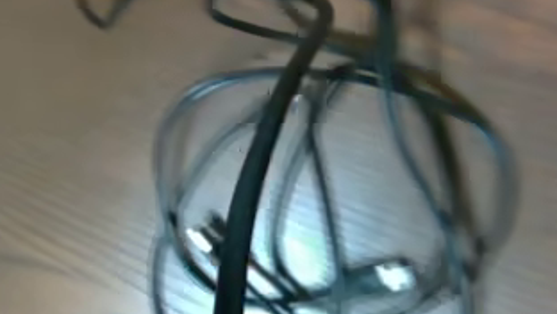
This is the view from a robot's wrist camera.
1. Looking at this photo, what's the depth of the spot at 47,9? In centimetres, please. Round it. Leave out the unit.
33
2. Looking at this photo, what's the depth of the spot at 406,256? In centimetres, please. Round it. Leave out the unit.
29
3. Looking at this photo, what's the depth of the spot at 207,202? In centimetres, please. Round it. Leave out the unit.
32
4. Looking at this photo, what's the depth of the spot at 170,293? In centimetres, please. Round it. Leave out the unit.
33
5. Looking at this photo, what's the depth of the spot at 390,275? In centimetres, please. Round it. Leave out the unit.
30
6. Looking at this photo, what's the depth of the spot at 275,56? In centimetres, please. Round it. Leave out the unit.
30
